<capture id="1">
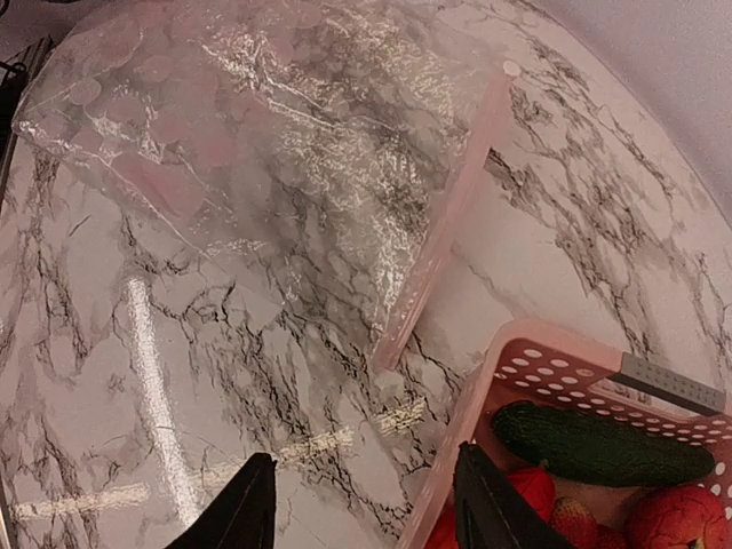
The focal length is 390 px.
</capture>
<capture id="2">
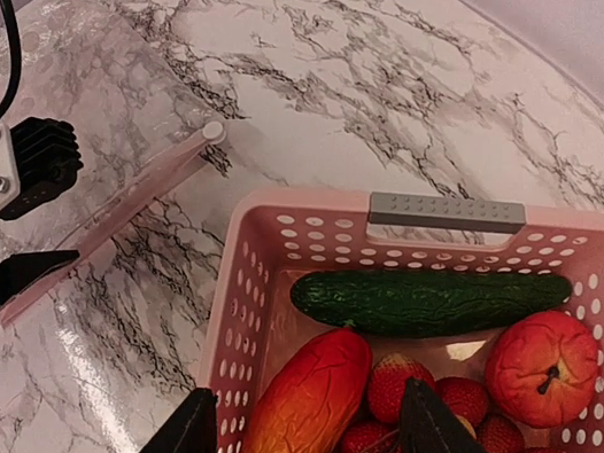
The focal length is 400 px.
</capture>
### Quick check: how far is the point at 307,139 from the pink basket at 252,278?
Approx. 0.138 m.

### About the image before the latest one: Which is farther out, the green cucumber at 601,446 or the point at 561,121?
The point at 561,121.

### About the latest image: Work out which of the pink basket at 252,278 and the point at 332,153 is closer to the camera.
The pink basket at 252,278.

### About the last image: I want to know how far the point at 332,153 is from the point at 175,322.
Approx. 0.169 m.

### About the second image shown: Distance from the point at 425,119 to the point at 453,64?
Approx. 0.078 m.

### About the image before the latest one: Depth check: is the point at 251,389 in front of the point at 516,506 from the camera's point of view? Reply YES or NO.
NO.

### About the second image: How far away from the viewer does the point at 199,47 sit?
Approx. 0.365 m.

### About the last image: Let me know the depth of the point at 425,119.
Approx. 0.303 m.

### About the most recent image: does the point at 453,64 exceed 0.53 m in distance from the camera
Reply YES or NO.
NO.

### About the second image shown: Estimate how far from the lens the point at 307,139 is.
Approx. 0.304 m.

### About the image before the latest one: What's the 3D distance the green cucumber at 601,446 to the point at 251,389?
Approx. 0.207 m.

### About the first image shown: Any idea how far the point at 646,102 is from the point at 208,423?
Approx. 0.531 m.

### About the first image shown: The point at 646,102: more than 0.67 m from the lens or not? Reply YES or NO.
NO.

